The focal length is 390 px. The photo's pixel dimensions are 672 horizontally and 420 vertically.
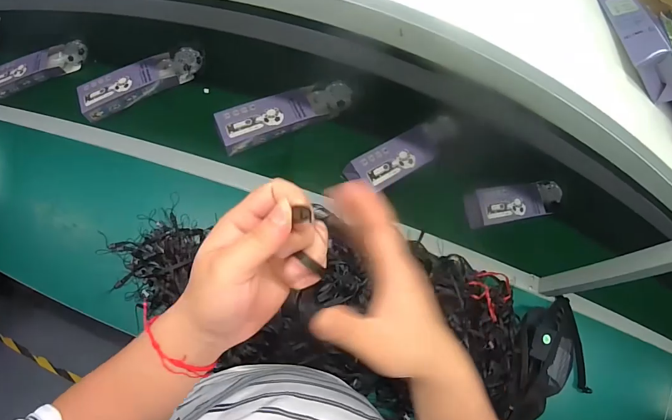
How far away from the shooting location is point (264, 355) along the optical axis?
60.9 centimetres

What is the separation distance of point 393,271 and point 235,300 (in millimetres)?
119

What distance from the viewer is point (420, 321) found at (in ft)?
0.941

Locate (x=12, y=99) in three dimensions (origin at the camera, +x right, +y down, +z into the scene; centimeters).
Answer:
(-85.7, -33.8, 74.1)

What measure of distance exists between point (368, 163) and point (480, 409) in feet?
1.743

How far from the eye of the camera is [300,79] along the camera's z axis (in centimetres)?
89.1

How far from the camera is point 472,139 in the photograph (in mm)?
823

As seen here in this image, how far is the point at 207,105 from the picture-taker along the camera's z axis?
0.828m

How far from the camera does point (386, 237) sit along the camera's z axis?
29.1cm

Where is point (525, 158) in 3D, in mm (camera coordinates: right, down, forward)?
(463, -132, 850)

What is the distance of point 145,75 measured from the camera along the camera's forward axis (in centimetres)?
75.2

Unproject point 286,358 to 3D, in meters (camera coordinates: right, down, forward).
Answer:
(-0.079, 0.246, 0.602)

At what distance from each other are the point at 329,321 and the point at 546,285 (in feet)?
2.504

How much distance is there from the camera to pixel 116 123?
2.482ft

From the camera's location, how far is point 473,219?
0.810 metres

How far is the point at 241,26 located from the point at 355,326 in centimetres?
80.0

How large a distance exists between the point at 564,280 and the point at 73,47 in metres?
1.361
